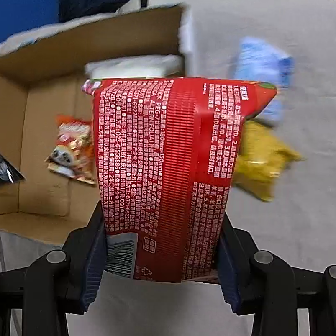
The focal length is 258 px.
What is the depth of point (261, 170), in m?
0.25
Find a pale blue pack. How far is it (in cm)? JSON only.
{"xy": [266, 65], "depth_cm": 27.7}
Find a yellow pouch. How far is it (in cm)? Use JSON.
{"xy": [266, 166], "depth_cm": 25.3}
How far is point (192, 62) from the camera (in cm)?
23.2
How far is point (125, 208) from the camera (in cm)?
9.4
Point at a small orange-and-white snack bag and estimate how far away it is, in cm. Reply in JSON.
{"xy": [73, 150], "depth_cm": 33.0}
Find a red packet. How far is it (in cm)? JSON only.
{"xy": [165, 166], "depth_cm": 8.7}
